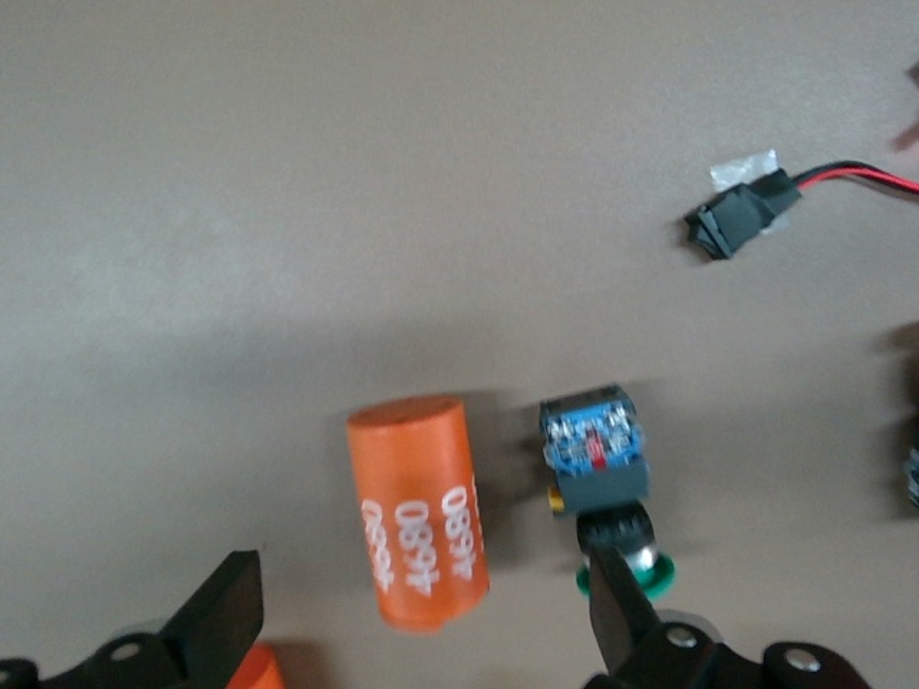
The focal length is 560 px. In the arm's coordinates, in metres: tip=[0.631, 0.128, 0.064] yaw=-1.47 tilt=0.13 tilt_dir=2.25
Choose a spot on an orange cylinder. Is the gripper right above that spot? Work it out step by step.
Orange cylinder: at (409, 444)
Where the gripper would land: (446, 507)
Error right in the image: about -0.012 m
Error up in the image: about 0.025 m
Image right, in the arm's axes = (cos(yaw), sin(yaw)) = (cos(-1.47), sin(-1.47)) = (0.101, -0.995)
Image up, in the arm's axes = (-sin(yaw), cos(yaw)) = (0.995, 0.101)
Move = error right * image right + error up * image up = -0.012 * (0.101, -0.995) + 0.025 * (0.995, 0.101) = (0.024, 0.014) m
Goal = tip + move = (0.631, 0.128) + (0.024, 0.014) = (0.655, 0.142) m
Distance to move = sqrt(0.024^2 + 0.014^2) = 0.028 m
Lined up (within 0.02 m)? 0.028 >= 0.02, so no
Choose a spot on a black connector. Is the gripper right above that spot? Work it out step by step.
Black connector: at (741, 211)
Where the gripper would land: (446, 507)
Error right in the image: about 0.107 m
Error up in the image: about 0.104 m
Image right, in the arm's axes = (cos(yaw), sin(yaw)) = (cos(-1.47), sin(-1.47)) = (0.101, -0.995)
Image up, in the arm's axes = (-sin(yaw), cos(yaw)) = (0.995, 0.101)
Move = error right * image right + error up * image up = 0.107 * (0.101, -0.995) + 0.104 * (0.995, 0.101) = (0.114, -0.096) m
Goal = tip + move = (0.631, 0.128) + (0.114, -0.096) = (0.745, 0.032) m
Distance to move = sqrt(0.114^2 + (-0.096)^2) = 0.149 m
Lined up (within 0.02 m)? 0.149 >= 0.02, so no
